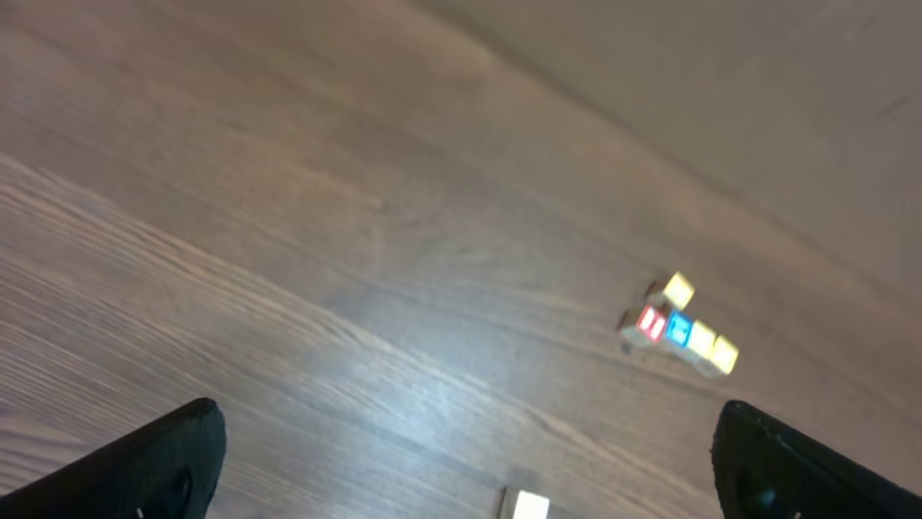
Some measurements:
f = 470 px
Operator: Would the gripper have to move left or right to meet the red-and-white cube at pixel column 641, row 329?
Robot: Right.
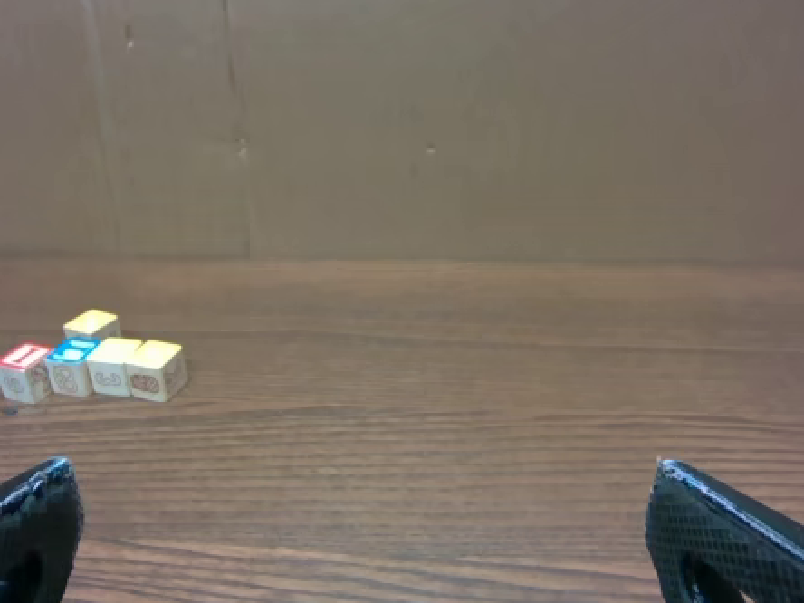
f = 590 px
Operator: Would the gripper have to move left or right to meet the red-and-white cube at pixel column 22, row 372?
Robot: Left.
